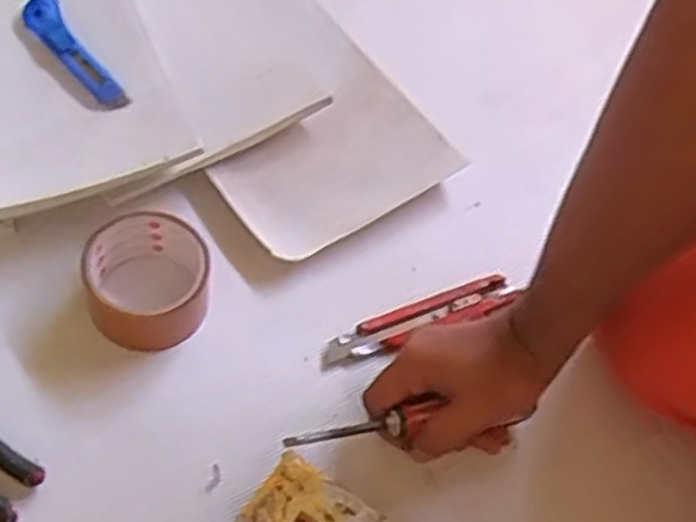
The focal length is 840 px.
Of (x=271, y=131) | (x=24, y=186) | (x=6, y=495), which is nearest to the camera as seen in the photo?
(x=6, y=495)

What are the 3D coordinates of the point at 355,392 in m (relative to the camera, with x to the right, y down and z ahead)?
(0.005, 0.094, 0.596)

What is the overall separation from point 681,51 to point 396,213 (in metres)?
0.281

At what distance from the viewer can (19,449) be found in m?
0.525

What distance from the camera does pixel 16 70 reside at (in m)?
0.678

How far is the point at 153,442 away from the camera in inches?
21.68

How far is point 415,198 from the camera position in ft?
2.212

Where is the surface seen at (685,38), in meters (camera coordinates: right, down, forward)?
(0.154, -0.101, 0.416)

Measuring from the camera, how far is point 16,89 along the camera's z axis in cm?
66.6

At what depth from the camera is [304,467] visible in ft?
1.728

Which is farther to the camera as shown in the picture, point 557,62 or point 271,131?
point 557,62

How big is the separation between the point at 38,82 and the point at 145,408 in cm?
29.3

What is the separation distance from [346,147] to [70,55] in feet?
0.749

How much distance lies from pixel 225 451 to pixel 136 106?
0.270 metres

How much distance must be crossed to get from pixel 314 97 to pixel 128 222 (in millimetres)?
186

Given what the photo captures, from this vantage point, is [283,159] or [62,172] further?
[283,159]

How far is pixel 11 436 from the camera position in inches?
20.79

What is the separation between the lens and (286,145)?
67.5 centimetres

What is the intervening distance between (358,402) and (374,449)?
3.7cm

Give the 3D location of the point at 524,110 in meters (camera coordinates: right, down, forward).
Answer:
(0.156, -0.134, 0.789)

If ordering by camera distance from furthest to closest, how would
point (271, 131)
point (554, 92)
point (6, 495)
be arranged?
point (554, 92) > point (271, 131) > point (6, 495)

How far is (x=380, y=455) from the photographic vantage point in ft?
1.885

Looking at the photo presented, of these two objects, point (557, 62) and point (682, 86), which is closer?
point (682, 86)
